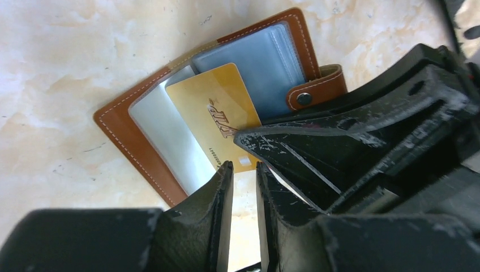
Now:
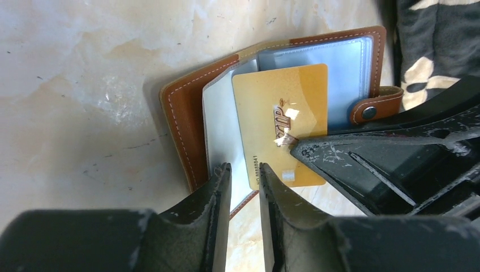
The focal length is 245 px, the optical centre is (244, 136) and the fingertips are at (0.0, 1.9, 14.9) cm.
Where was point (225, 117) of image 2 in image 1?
[169, 120]
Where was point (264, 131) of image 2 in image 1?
[208, 126]
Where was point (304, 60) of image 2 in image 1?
[226, 59]
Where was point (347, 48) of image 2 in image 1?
[257, 41]
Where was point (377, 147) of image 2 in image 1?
[301, 136]
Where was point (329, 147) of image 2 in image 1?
[260, 137]
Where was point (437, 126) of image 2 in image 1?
[353, 114]
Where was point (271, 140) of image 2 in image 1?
[217, 133]
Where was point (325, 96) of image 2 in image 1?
[245, 91]
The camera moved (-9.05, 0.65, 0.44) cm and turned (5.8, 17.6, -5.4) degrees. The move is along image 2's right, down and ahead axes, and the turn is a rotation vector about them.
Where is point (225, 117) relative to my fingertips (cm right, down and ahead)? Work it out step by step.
Same point in image 1: (169, 120)
Lens distortion: small
Without the rotation = (169, 120) rotated by (-5.8, -17.6, 5.4) degrees = (76, 132)
Parallax in x = 76 - 225 = -149 px
Pixels from centre = 76 - 244 = -168 px
Depth = (focal length * move right - pixels from centre * move ahead) / parallax = (245 * (-9.05) - (-168) * 0.44) / (-149) = (-2217.25 - (-73.92)) / (-149) = -2143.33 / (-149) = 14.4 cm
Right of the camera = (x - centre x) * depth / focal length = (225 - 244) * 14.4 / 245 = -1.1 cm
Down from the camera = (y - centre y) * depth / focal length = (117 - 136) * 14.4 / 245 = -1.1 cm
Offset = (right, down, depth) - fingertips = (-1.1, -1.1, 14.4) - (0.0, 1.9, 14.9) = (-1.1, -3.0, -0.5) cm
Between the fingers? no
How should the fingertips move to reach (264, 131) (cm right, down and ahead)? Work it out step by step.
Same point in image 1: (208, 126)
Lens distortion: small
Without the rotation = (208, 126) rotated by (-5.8, -17.6, 5.4) degrees = (125, 144)
Parallax in x = 125 - 264 = -139 px
Pixels from centre = 125 - 244 = -119 px
Depth = (focal length * move right - pixels from centre * move ahead) / parallax = (245 * (-9.05) - (-119) * 0.44) / (-139) = (-2217.25 - (-52.36)) / (-139) = -2164.89 / (-139) = 15.6 cm
Right of the camera = (x - centre x) * depth / focal length = (264 - 244) * 15.6 / 245 = 1.3 cm
Down from the camera = (y - centre y) * depth / focal length = (131 - 136) * 15.6 / 245 = -0.3 cm
Offset = (right, down, depth) - fingertips = (1.3, -0.3, 15.6) - (0.0, 1.9, 14.9) = (1.3, -2.2, 0.7) cm
Between the fingers? no
